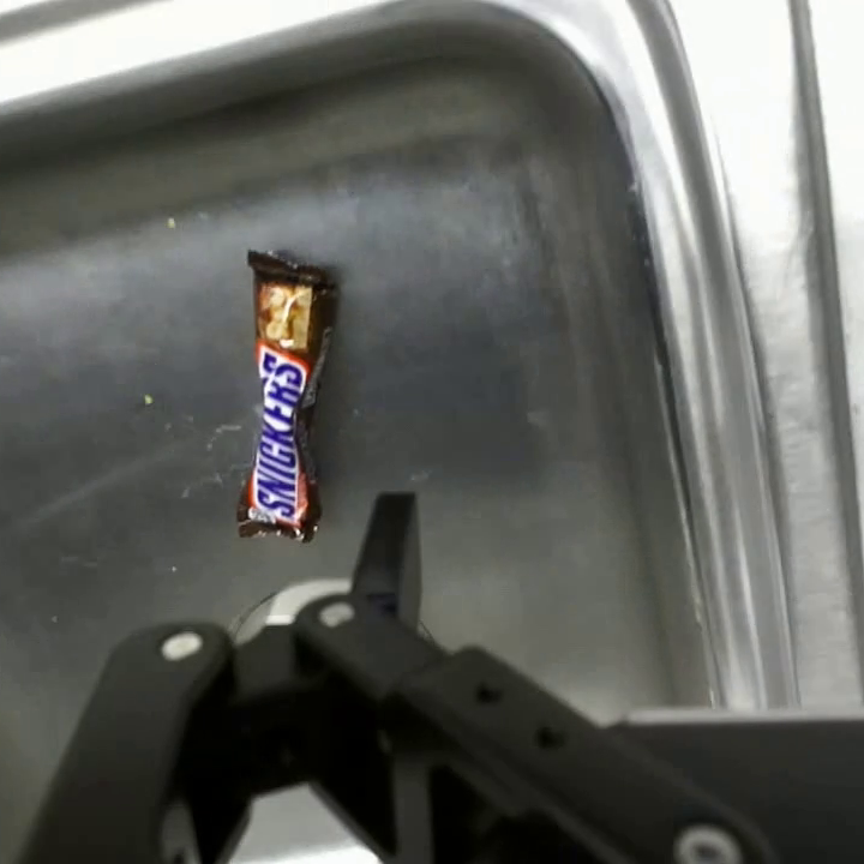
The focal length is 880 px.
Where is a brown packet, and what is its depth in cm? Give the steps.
Location: (292, 286)
Endpoints: (281, 536), (292, 262)
Size in the image = √((292 - 281)² + (536 - 262)²) = 274 px
Physical size ≈ 12.2 cm
Distance from the camera = focal length × physical size / size in the image = 880 × 12.2 / 274 = 39.2 cm
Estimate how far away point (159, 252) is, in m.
0.375
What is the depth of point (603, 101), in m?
0.240
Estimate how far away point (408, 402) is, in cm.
40.0
